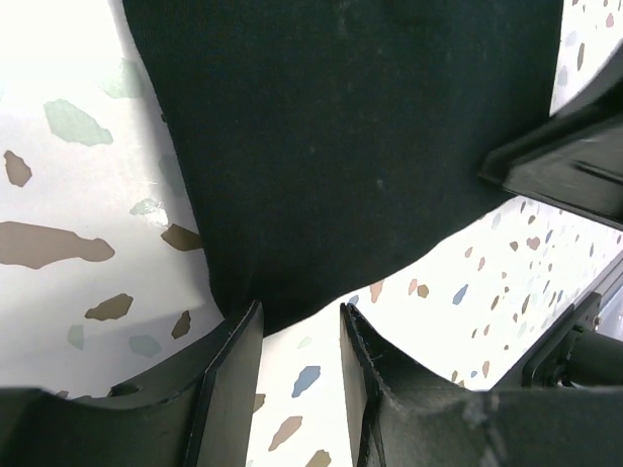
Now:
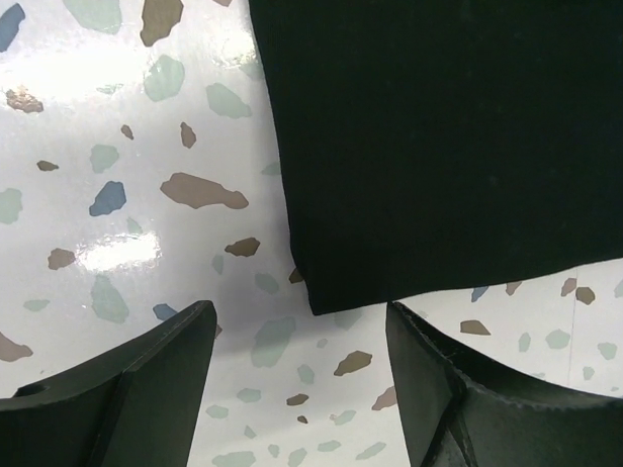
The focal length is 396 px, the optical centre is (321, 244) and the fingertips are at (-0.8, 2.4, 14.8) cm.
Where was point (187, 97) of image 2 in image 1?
[12, 117]
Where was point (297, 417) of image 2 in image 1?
out of view
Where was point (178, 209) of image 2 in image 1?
[8, 273]
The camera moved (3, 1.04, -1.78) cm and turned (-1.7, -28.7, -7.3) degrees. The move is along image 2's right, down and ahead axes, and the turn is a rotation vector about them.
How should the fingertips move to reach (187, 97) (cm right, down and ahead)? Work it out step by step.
Same point in image 1: (12, 117)
Lens distortion: small
With the camera's turn undone = (12, 117) rotated by (1.7, 28.7, 7.3) degrees = (269, 110)
Disparity in x = 269 − 187 = 82 px
Pixels from centre = 269 − 321 = -52 px
Depth = (focal length × move right − pixels from centre × move ahead) ÷ disparity = (396 × 3 − (-52) × (-1.78)) ÷ 82 = (1188 − 92.56) ÷ 82 = 1095.44 ÷ 82 = 13.4 cm
Right of the camera = (x − centre x) × depth ÷ focal length = (187 − 321) × 13.4 ÷ 396 = -4.5 cm
Down from the camera = (y − centre y) × depth ÷ focal length = (97 − 244) × 13.4 ÷ 396 = -5.0 cm
Offset = (right, down, depth) − fingertips = (-4.5, -5.0, 13.4) − (-0.8, 2.4, 14.8) = (-3.7, -7.4, -1.4) cm
Is that point where the fingertips would close? no
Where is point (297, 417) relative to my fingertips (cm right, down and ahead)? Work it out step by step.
Same point in image 1: out of view, so can't triangulate
Depth ≈ 18.8 cm
Right of the camera = (x − centre x) × depth ÷ focal length = (297 − 321) × 18.8 ÷ 396 = -1.1 cm
Down from the camera = (y − centre y) × depth ÷ focal length = (417 − 244) × 18.8 ÷ 396 = 8.2 cm
Offset = (right, down, depth) − fingertips = (-1.1, 8.2, 18.8) − (-0.8, 2.4, 14.8) = (-0.3, 5.8, 4.0) cm
Is that point where the fingertips would close? no
